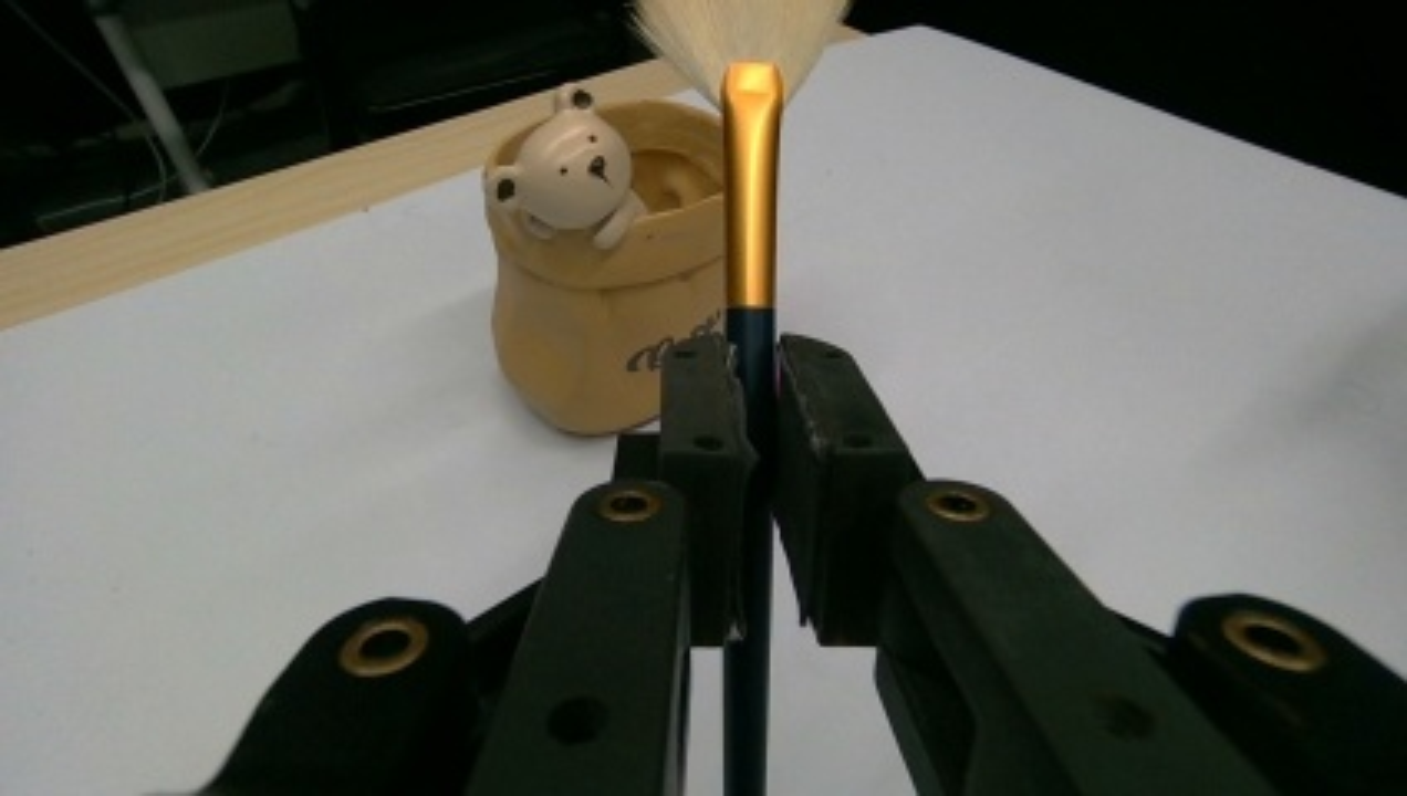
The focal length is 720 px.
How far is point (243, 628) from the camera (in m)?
0.185
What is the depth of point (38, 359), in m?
0.251
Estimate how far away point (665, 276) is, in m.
0.195
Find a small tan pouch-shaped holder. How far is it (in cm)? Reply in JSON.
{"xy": [598, 306], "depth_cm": 19.5}
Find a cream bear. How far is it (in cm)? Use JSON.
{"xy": [565, 184], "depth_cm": 16.2}
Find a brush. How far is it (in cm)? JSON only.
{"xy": [744, 44], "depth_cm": 9.6}
